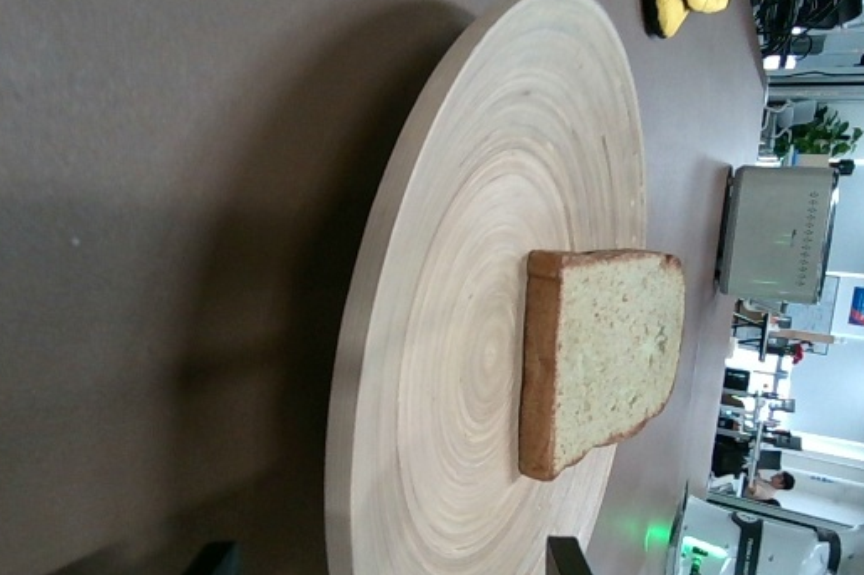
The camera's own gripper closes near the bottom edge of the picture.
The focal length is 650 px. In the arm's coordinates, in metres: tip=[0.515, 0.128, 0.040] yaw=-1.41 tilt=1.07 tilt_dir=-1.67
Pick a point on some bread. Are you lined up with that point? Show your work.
Bread: at (604, 310)
Going straight down, the gripper lands at: (360, 549)
Gap right in the image ≈ 0.216 m
Gap up in the image ≈ 0.004 m
Image right, in the arm's axes = (cos(yaw), sin(yaw)) = (cos(-1.41), sin(-1.41)) = (0.160, -0.987)
Image up, in the arm's axes = (-sin(yaw), cos(yaw)) = (0.987, 0.160)
Move = gap right × image right + gap up × image up = 0.216 × (0.160, -0.987) + 0.004 × (0.987, 0.160) = (0.039, -0.213) m
New position = tip + move = (0.515, 0.128) + (0.039, -0.213) = (0.554, -0.085) m
Length of the move = √(0.039² + (-0.213)²) = 0.217 m
Lined up (within 0.02 m)? 0.217 ≥ 0.02, so no
